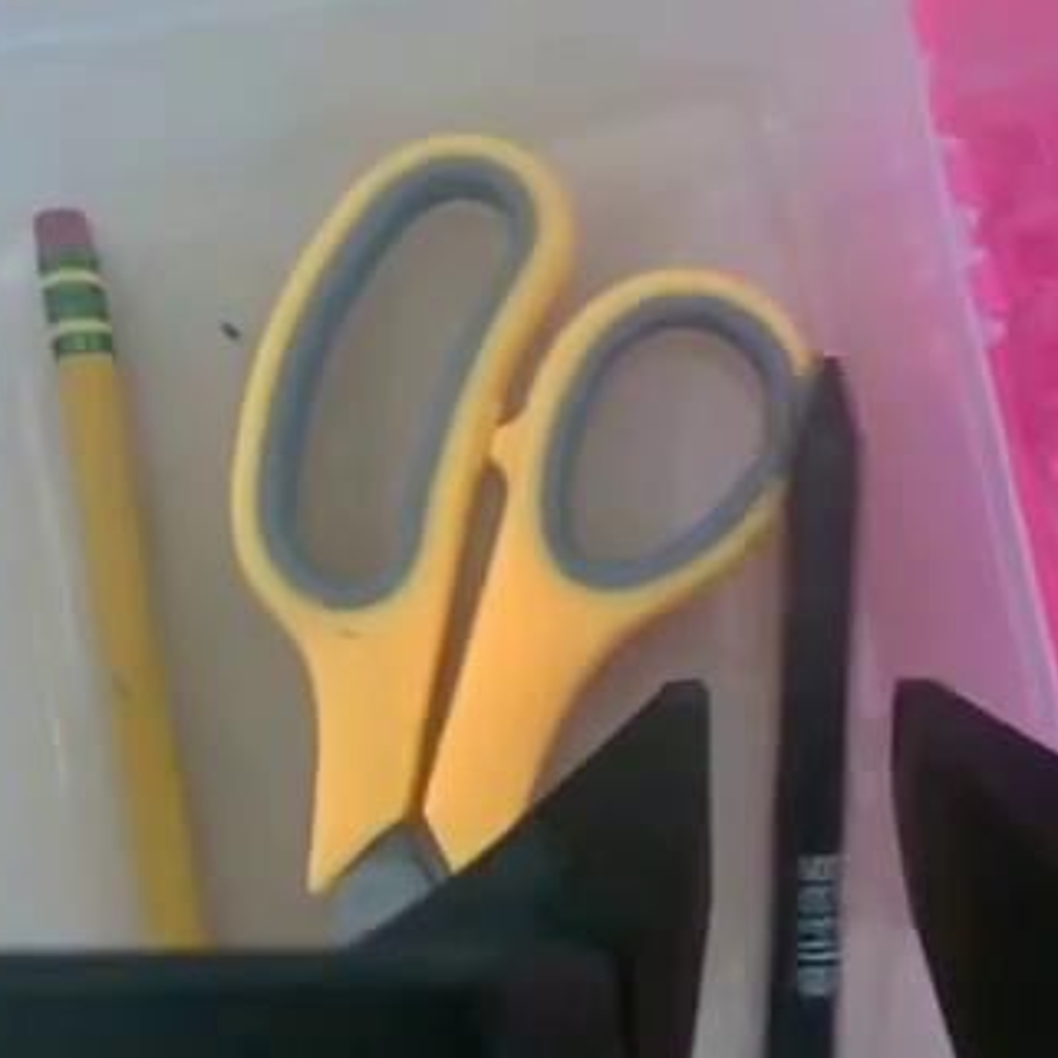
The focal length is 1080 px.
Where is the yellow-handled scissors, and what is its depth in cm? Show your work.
Location: (571, 601)
Edges: (245, 416), (621, 642)
Size in pixels = sqrt((621 - 245)^2 + (642 - 416)^2) = 439 px
Real size ≈ 5.8 cm
Depth = focal length * real size / size in pixels = 1080 * 5.8 / 439 = 14.3 cm
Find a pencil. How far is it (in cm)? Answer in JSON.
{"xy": [74, 288], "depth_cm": 14.3}
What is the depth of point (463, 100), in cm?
15.3
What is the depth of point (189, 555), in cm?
14.6
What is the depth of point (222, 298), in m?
0.148
